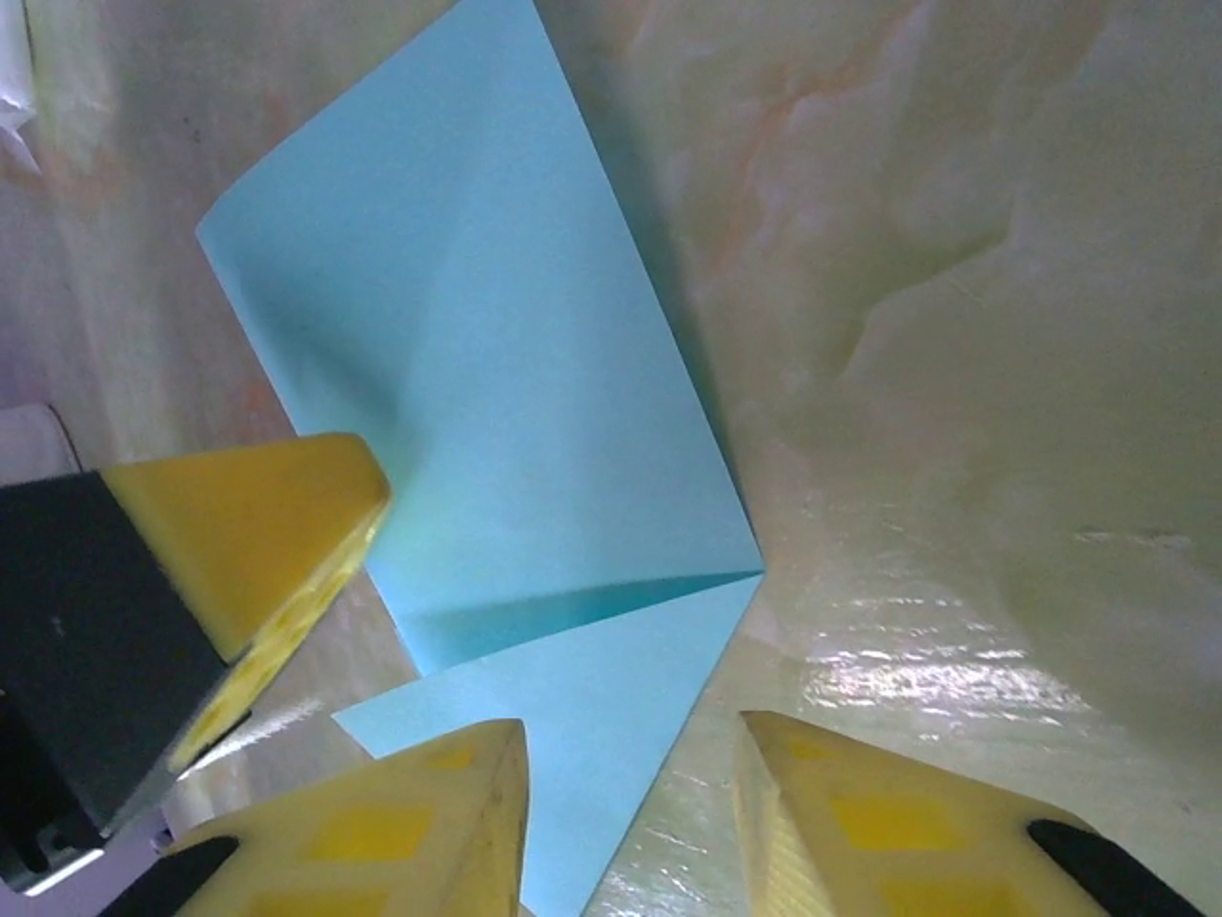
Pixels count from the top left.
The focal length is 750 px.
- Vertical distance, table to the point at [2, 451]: 32 mm
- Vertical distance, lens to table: 98 mm
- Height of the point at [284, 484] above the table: 48 mm
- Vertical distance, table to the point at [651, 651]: 0 mm
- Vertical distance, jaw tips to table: 41 mm
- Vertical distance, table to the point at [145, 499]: 68 mm
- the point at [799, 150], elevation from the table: 0 mm
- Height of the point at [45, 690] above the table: 86 mm
